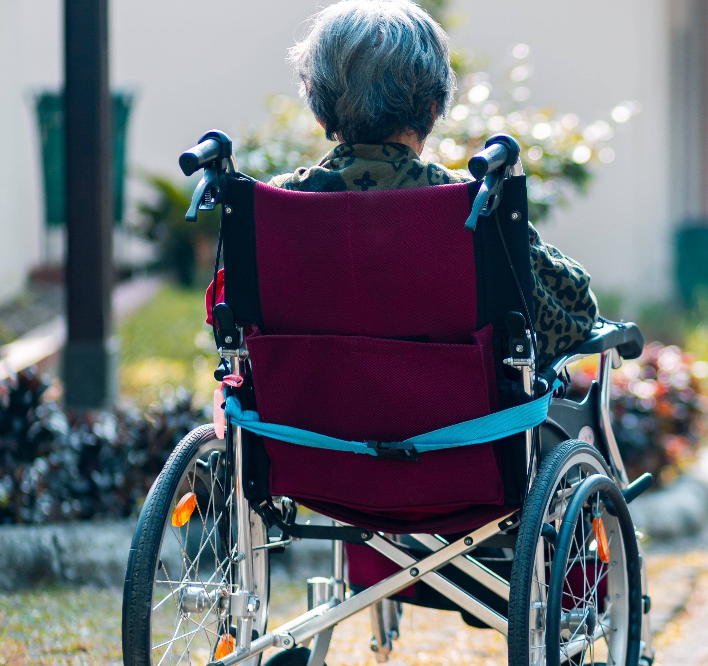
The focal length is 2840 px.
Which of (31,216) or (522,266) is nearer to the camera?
(522,266)

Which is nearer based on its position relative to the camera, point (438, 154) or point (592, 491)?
point (592, 491)

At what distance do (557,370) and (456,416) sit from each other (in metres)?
0.48

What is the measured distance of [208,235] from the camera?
19759mm

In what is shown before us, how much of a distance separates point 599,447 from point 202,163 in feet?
5.24

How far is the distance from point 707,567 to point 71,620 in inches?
142

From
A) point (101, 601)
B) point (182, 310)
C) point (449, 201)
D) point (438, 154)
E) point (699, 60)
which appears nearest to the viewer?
point (449, 201)

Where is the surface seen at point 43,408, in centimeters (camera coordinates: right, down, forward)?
(-105, 26, 966)

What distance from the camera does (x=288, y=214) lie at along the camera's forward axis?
5.45 meters

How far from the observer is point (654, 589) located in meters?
10.3

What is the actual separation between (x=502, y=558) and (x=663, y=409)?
6.17 metres

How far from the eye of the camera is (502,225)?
5352 mm

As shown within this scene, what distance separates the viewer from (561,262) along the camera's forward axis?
587cm

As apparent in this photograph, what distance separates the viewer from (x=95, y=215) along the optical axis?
481 inches

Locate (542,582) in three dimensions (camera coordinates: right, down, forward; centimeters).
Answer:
(37, 49, 555)

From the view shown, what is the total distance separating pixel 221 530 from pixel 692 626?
3.52m

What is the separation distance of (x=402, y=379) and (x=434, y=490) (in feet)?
0.84

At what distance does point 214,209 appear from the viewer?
5440mm

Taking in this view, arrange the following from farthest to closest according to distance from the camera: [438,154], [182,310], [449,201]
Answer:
1. [182,310]
2. [438,154]
3. [449,201]

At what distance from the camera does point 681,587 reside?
10406 mm

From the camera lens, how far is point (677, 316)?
19.6m

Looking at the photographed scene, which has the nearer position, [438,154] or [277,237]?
[277,237]

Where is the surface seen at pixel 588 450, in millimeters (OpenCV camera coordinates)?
(477, 239, 5765)
